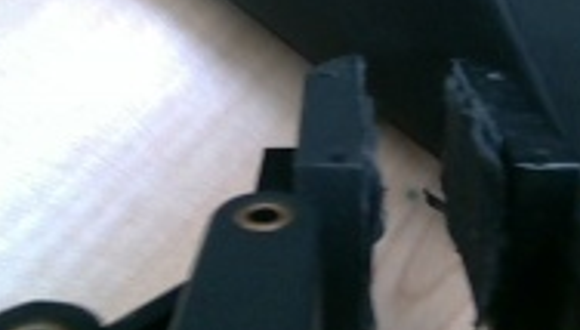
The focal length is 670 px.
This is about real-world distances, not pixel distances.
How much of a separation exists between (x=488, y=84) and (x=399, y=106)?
0.073 feet

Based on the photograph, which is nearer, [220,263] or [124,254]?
[220,263]

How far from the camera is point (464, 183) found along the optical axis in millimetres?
88

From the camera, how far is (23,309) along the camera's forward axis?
0.067 metres

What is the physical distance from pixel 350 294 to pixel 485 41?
0.132 ft

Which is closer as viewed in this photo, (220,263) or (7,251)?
(220,263)

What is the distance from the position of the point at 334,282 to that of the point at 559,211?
0.027 meters

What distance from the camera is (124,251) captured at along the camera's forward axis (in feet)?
0.406

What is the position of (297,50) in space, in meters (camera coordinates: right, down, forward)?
(0.002, -0.022, 0.129)

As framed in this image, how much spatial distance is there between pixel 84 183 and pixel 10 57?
0.028 m

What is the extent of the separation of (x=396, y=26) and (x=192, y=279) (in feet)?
0.172

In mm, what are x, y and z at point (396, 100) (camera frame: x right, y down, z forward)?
(17, -11, 107)

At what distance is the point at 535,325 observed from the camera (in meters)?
0.082

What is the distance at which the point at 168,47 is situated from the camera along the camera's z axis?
0.434 ft

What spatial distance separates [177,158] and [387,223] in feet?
0.140

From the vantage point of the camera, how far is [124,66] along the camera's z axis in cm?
13.0

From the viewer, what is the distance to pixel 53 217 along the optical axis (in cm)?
12.2

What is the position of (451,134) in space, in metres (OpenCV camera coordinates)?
(0.023, -0.004, 0.092)

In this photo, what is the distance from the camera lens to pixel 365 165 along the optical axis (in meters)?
0.077

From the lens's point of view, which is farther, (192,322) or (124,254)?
(124,254)

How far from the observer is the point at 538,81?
0.310ft
